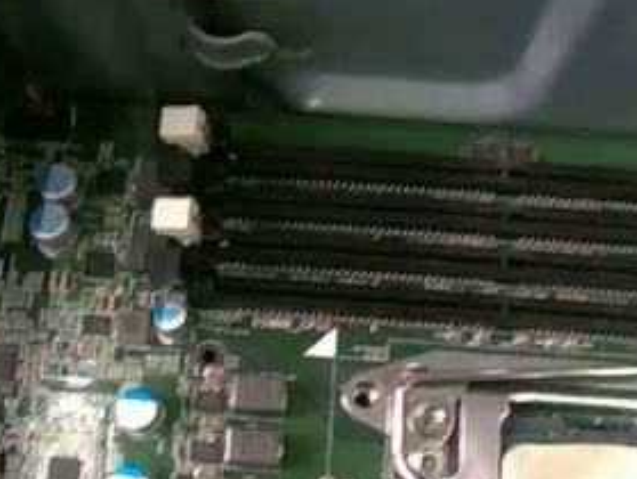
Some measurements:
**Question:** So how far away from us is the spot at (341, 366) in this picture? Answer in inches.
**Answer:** approx. 7in

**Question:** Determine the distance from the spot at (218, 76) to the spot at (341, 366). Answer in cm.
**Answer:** approx. 7cm

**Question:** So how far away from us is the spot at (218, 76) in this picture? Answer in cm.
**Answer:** approx. 20cm

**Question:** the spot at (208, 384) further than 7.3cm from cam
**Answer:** yes

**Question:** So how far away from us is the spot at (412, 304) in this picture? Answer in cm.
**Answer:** approx. 19cm

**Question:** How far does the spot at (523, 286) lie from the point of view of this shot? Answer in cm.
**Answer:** approx. 19cm

